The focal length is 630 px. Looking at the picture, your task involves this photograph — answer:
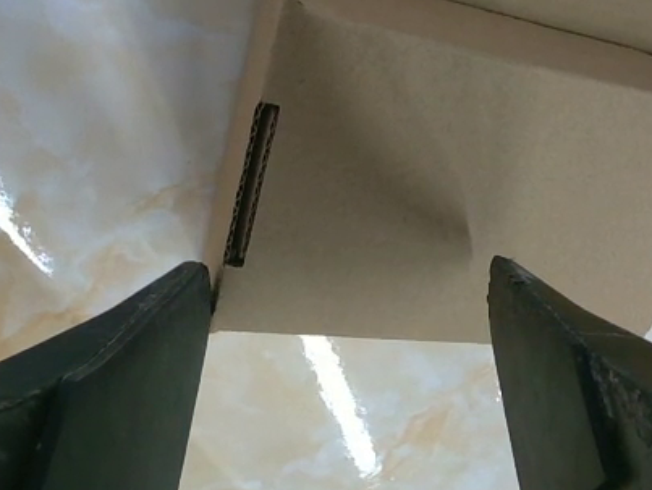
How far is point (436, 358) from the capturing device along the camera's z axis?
0.215m

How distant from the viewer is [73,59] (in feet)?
0.457

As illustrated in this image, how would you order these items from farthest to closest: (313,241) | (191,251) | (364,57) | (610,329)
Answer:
(191,251)
(313,241)
(364,57)
(610,329)

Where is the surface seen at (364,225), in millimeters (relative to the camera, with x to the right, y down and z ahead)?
(9, -5, 145)

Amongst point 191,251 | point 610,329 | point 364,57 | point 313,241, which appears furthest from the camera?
point 191,251

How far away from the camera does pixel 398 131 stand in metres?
0.133

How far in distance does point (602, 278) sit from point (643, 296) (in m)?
0.018

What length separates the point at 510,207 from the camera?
5.94 inches

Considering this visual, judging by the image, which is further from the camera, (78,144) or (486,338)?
(486,338)

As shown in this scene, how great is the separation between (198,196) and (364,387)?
0.301 ft

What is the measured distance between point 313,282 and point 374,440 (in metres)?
0.102

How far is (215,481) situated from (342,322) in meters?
0.098

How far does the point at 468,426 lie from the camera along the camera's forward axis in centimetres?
23.9

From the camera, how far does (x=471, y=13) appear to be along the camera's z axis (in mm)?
143

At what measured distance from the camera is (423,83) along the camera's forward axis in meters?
0.128

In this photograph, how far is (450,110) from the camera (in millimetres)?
132

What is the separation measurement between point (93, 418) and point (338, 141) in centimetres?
7.2

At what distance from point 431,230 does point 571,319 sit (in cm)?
5.1

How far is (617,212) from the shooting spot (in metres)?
0.159

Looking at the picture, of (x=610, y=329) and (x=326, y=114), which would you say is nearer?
(x=610, y=329)

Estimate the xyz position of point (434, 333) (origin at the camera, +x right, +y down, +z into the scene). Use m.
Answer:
(0.029, 0.024, 0.171)

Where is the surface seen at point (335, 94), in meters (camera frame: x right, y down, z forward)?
(0.002, -0.030, 0.125)

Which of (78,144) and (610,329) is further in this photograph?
(78,144)
